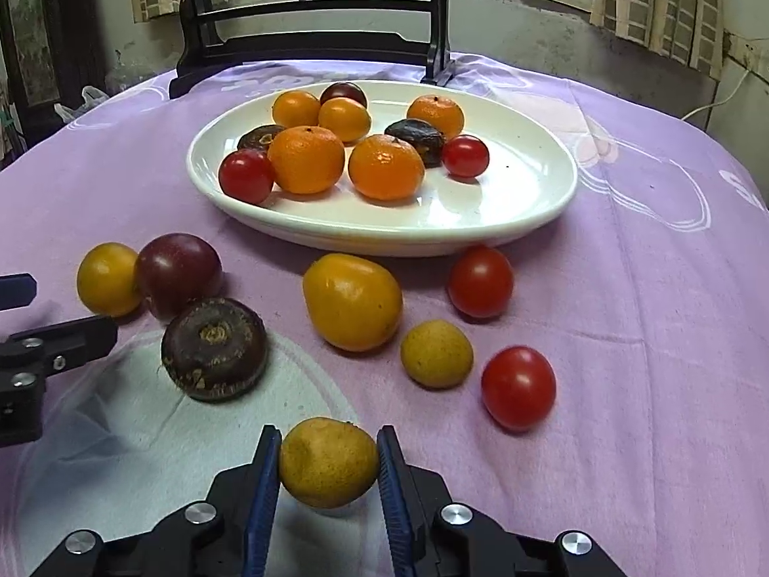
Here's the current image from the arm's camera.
If this photo were flipped horizontally, which side would the dark fruit at (x=216, y=346) be on, right or left?
[A] right [B] left
A
Turned a quarter turn counterclockwise, would the dark fruit at (x=216, y=346) sit above the small yellow fruit at (x=434, y=348) in the picture?
[A] yes [B] no
B
Suppose the plate at (x=529, y=180) gets flicked horizontally so it leaves the picture as soon as possible. Does it go right or left?
[A] right [B] left
A
